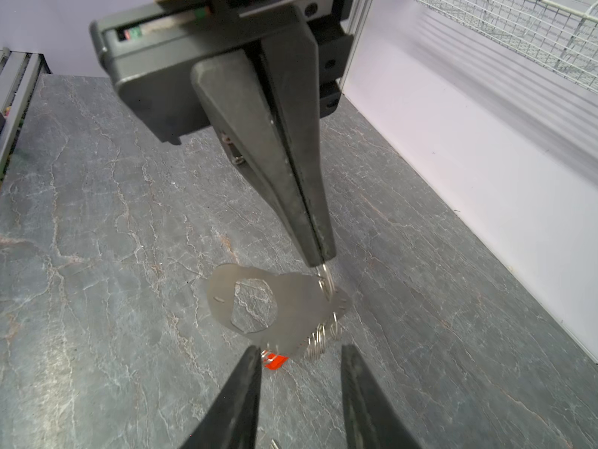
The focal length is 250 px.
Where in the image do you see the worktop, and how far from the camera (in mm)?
(93, 272), 279 mm

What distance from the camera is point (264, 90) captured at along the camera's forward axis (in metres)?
0.092

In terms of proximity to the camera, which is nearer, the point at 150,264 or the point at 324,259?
the point at 324,259

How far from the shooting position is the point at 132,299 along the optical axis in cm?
27.2

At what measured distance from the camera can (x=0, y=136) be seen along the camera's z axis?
359 millimetres

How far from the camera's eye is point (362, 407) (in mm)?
67

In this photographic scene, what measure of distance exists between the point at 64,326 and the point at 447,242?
0.539 m

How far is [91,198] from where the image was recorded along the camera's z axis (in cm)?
33.3

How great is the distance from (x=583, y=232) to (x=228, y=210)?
0.547m

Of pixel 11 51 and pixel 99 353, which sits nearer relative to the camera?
pixel 99 353

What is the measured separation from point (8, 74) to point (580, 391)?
100.7cm

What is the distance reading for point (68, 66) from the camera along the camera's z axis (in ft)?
1.748

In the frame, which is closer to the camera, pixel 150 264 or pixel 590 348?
pixel 150 264

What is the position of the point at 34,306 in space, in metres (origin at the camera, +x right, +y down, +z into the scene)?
(-0.255, 0.074, 0.247)

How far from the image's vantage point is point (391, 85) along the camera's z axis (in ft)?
2.115

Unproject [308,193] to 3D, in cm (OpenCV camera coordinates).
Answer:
(0.4, -1.1, 9.6)

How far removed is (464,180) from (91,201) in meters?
0.653

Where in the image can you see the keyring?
(302, 307)

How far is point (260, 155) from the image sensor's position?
0.090m

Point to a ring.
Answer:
(327, 279)
